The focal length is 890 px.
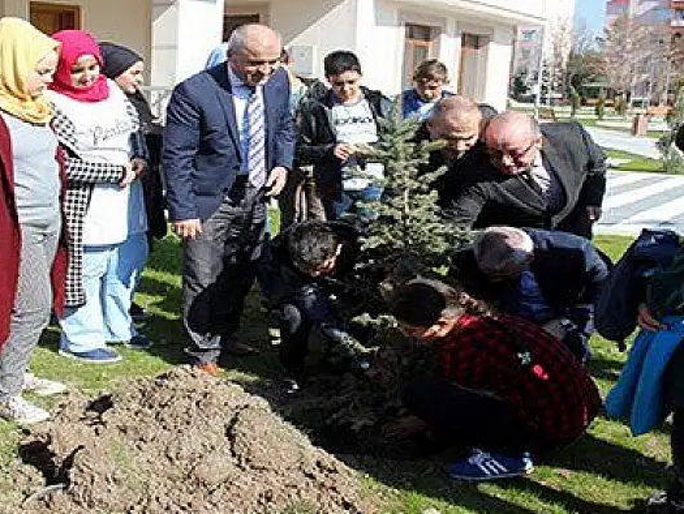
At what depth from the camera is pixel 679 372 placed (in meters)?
2.98

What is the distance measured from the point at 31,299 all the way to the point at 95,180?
2.90 ft

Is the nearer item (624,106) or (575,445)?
(575,445)

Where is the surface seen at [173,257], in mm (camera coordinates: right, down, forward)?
(-1492, 6, 7812)

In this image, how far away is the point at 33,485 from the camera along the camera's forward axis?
11.5ft

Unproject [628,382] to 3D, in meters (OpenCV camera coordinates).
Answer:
(1.04, 0.45, 3.26)

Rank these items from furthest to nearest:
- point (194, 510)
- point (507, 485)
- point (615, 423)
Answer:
point (615, 423), point (507, 485), point (194, 510)

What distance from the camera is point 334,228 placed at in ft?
15.1

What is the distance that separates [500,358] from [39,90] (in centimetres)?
227

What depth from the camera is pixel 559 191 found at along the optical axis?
15.2 ft

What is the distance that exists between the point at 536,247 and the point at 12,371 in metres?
2.57

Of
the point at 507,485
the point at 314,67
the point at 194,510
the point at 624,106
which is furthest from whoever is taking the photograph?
the point at 624,106

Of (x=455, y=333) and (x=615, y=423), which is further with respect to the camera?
(x=615, y=423)

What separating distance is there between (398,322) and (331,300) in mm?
828

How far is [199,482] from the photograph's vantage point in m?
3.31

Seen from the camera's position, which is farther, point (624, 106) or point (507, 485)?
point (624, 106)

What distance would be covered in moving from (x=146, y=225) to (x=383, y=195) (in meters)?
1.72

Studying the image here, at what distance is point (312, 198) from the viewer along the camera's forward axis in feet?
21.6

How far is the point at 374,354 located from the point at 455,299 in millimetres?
632

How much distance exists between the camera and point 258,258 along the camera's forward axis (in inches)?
203

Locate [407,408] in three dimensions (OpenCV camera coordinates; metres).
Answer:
(0.30, 0.69, 4.04)

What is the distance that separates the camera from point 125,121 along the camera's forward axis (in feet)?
15.7

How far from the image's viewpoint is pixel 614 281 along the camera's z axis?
3.24 meters
